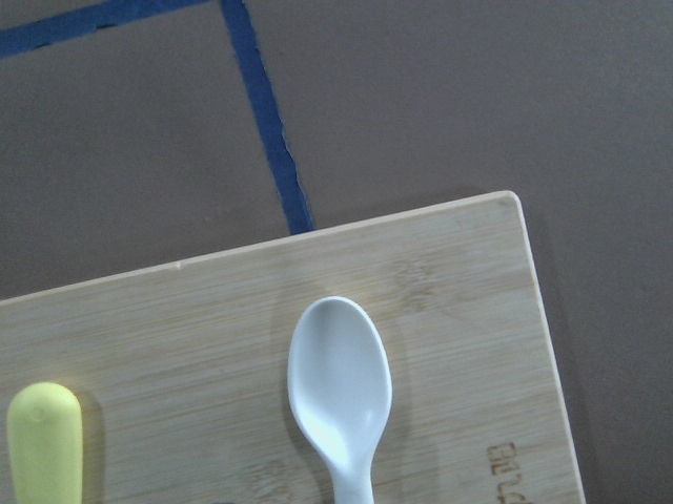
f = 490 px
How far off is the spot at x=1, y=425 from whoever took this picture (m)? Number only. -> 0.161
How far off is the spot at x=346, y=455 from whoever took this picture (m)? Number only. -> 0.154
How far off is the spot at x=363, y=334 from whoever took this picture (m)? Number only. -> 0.160
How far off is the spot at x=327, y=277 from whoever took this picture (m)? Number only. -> 0.166
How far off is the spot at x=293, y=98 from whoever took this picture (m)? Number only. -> 0.182
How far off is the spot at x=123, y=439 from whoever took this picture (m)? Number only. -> 0.163
